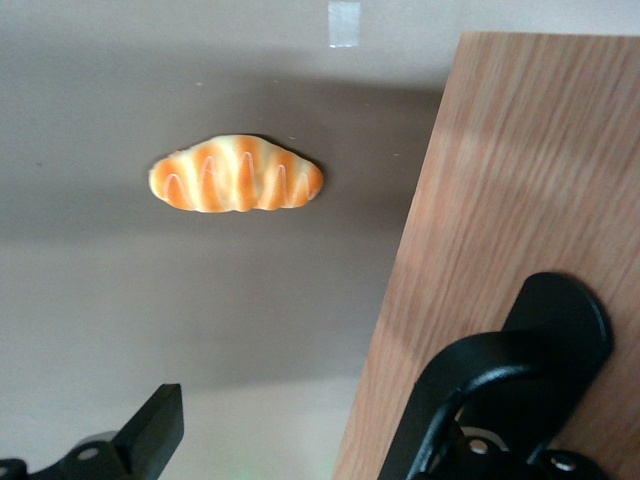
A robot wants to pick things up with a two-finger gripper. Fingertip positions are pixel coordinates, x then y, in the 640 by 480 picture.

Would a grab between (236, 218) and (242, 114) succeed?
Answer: Yes

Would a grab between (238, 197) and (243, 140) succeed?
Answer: No

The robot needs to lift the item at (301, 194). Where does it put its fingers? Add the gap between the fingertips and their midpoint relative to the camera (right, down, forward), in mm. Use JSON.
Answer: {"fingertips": [[240, 214], [242, 119]], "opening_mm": 82, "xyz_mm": [-68, -63, 323]}

